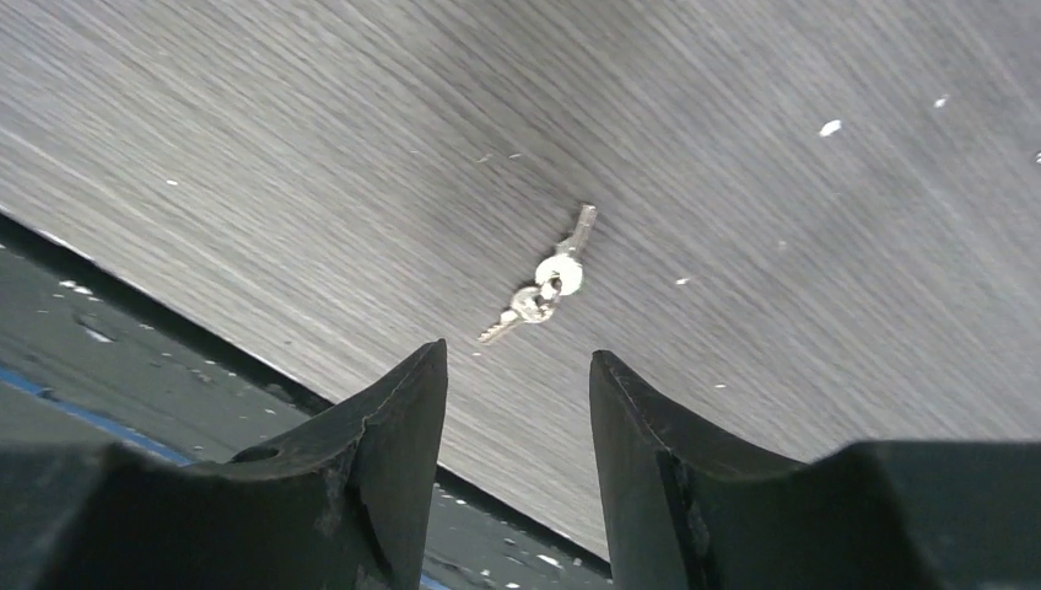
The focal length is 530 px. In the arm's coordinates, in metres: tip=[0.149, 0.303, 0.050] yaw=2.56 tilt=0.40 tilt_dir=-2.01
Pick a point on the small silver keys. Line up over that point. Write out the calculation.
Small silver keys: at (546, 273)
Where the gripper would land: (521, 291)
Offset right in the picture ~ 0.009 m
Offset up in the picture ~ 0.007 m
Picture right, in the arm's axes = (cos(yaw), sin(yaw)) = (cos(2.56), sin(2.56)) = (-0.836, 0.549)
Picture up, in the arm's axes = (-sin(yaw), cos(yaw)) = (-0.549, -0.836)
Move = offset right * picture right + offset up * picture up = 0.009 * (-0.836, 0.549) + 0.007 * (-0.549, -0.836) = (-0.011, -0.001) m
Target = tip + move = (0.149, 0.303) + (-0.011, -0.001) = (0.138, 0.302) m
Distance to move = sqrt((-0.011)**2 + (-0.001)**2) = 0.011 m
Lined up already (within 0.02 m)? 0.011 < 0.02, so yes
